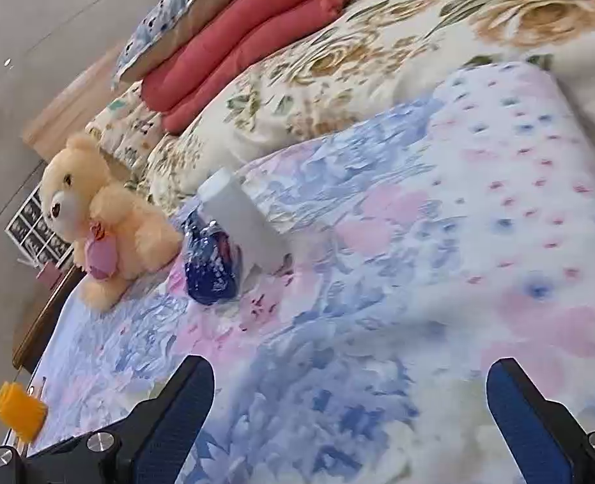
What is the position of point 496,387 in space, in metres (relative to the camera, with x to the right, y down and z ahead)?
(0.056, 0.042, 0.097)

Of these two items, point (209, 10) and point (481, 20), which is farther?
point (209, 10)

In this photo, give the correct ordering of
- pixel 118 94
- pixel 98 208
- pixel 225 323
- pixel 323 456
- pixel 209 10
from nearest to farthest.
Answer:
pixel 323 456 < pixel 225 323 < pixel 98 208 < pixel 209 10 < pixel 118 94

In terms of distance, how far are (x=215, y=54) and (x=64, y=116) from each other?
68.5 centimetres

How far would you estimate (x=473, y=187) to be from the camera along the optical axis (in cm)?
22.4

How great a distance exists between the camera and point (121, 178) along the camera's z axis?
3.863ft

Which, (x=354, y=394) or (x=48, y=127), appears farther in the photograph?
(x=48, y=127)

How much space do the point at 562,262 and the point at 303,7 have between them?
825mm

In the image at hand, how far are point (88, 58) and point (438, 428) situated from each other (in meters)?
1.670

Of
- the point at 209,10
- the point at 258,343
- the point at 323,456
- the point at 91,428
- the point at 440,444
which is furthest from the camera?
the point at 209,10

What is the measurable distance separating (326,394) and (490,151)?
0.184 meters

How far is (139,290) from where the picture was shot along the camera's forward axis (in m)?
0.470

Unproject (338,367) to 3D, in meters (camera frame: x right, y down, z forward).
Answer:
(0.020, 0.065, 0.197)

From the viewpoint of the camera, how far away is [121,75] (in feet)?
2.943

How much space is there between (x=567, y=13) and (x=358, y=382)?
0.380m

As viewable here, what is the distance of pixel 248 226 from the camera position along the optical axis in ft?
0.904

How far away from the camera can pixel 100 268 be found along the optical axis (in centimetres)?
45.2

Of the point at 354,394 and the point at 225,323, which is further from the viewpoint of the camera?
the point at 225,323

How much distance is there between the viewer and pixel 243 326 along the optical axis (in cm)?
27.9

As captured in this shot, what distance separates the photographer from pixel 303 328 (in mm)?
229

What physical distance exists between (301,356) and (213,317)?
0.120 m

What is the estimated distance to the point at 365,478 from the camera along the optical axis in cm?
14.3

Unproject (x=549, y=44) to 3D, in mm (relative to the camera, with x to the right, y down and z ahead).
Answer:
(226, -188, 276)
